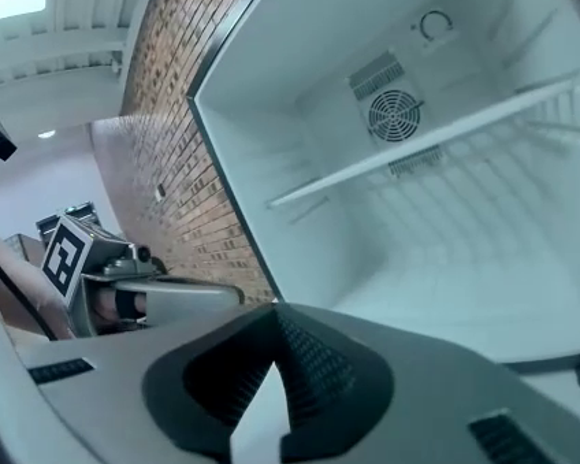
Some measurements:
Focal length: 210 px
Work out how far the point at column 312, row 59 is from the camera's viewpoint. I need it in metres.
0.245 metres
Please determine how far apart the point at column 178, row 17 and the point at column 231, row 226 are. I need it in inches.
41.1 inches
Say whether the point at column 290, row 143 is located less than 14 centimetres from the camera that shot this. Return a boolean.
false
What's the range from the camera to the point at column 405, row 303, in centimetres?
27.5 centimetres
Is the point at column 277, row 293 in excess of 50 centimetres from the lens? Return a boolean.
false
